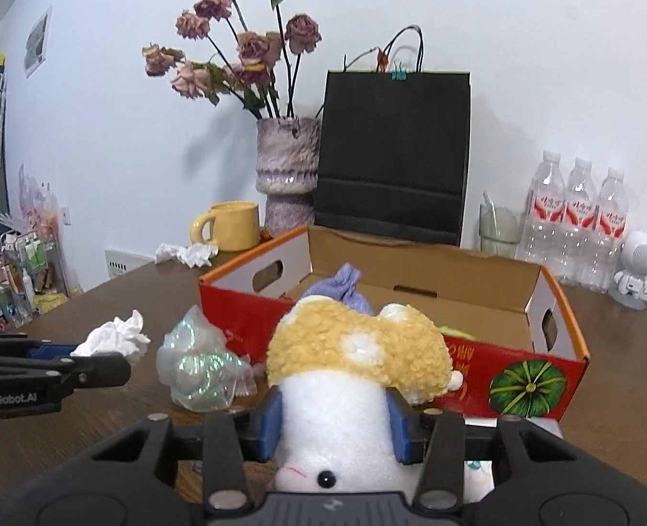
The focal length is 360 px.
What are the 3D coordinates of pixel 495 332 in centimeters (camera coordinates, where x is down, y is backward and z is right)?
(7.5, -37.0, 19.7)

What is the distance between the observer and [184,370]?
0.235 m

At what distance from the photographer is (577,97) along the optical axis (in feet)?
1.538

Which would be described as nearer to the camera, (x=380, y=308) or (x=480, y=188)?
(x=380, y=308)

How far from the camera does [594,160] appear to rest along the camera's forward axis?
1.600 feet

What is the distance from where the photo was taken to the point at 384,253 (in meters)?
0.468

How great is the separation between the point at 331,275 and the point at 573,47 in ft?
1.997

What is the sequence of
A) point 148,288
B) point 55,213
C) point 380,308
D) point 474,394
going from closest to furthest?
1. point 474,394
2. point 380,308
3. point 148,288
4. point 55,213

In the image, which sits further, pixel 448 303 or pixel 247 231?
pixel 247 231

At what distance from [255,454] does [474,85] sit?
2.206ft

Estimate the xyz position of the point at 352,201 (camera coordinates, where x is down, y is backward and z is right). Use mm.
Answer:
(-106, -608, 49)

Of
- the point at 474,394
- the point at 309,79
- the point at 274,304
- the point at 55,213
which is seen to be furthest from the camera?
the point at 55,213

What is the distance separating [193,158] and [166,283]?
52.3cm

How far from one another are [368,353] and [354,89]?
21.35 inches

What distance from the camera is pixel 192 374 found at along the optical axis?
23.5 centimetres

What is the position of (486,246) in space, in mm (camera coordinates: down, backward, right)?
(-35, -582, 284)

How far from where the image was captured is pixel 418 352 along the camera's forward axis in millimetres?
148

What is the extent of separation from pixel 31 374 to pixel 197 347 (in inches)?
5.20

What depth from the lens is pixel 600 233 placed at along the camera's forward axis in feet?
1.561

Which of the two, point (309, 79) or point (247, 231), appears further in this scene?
point (309, 79)

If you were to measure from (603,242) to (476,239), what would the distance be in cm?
24.7

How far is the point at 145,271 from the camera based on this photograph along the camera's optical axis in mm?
547

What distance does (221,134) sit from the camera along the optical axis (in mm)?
834
